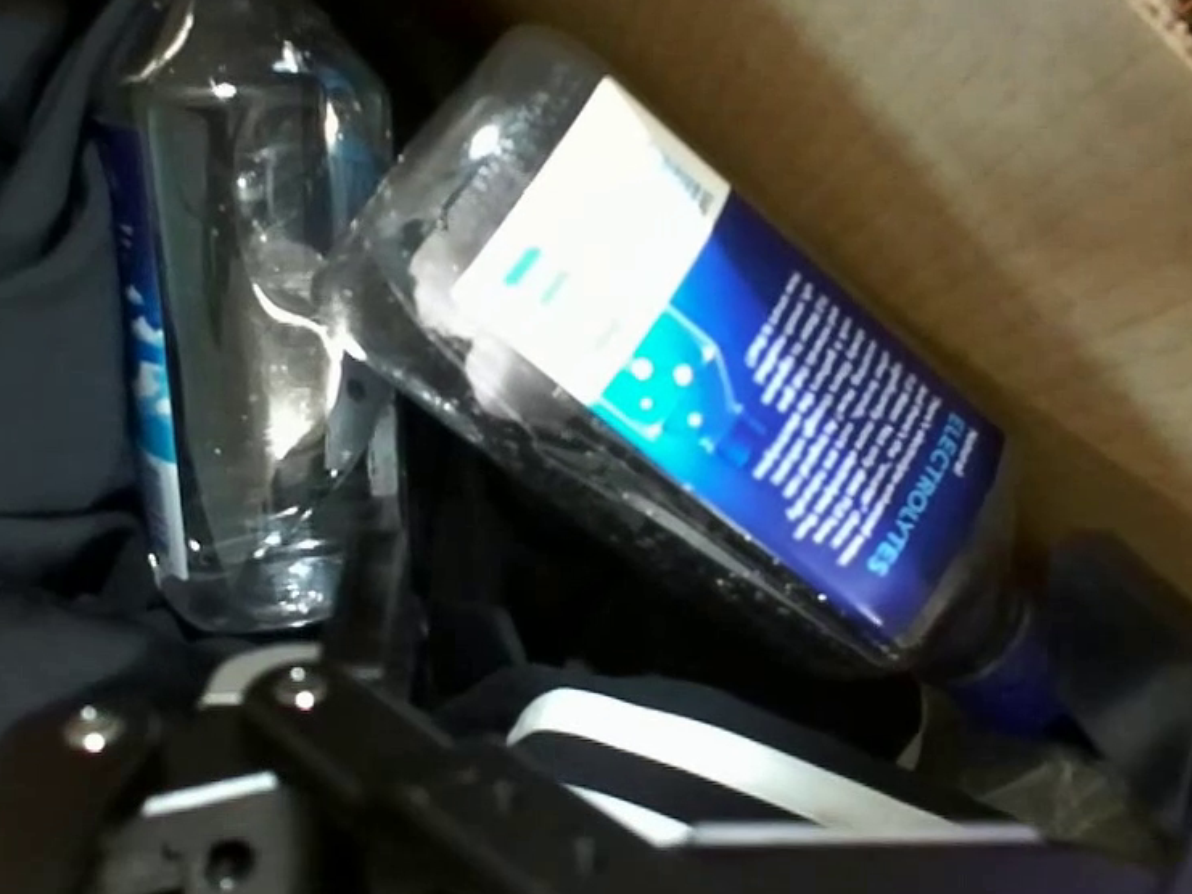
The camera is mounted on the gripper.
[request] For grasp planning, which is the physically smaller object: the blue-labelled bottle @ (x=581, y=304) or the blue label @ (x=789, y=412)?
Options: the blue-labelled bottle | the blue label
[reply] the blue label
[request] Which horizontal direction must the blue label itself travel to be centred in the picture?
Options: left | right
[reply] left
[request] Looking at the picture, would you say the blue label is left or right of the blue-labelled bottle?
Options: left | right
[reply] right
